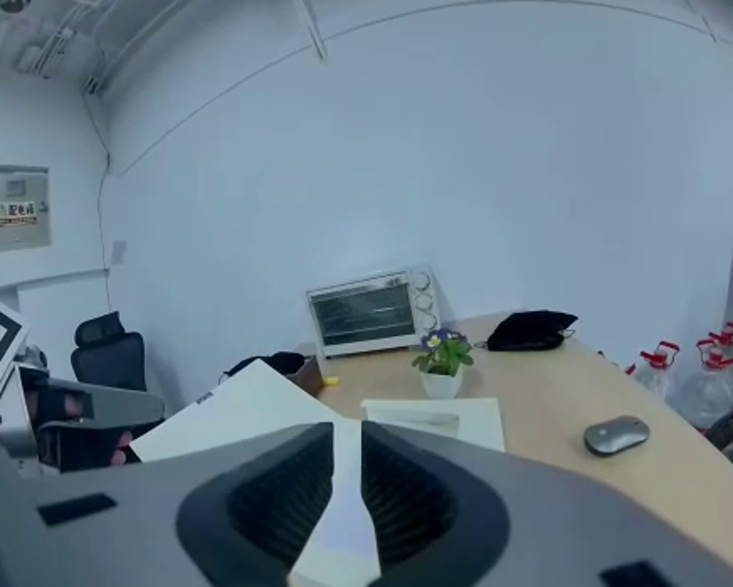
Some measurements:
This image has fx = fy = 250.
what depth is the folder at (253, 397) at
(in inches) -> Roughly 17.7 inches.
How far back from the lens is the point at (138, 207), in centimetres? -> It's roughly 123.8 centimetres from the lens.
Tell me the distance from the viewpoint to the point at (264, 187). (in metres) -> Approximately 1.056 metres.
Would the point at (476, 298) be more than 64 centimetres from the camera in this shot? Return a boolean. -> true
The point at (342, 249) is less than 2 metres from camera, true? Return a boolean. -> true
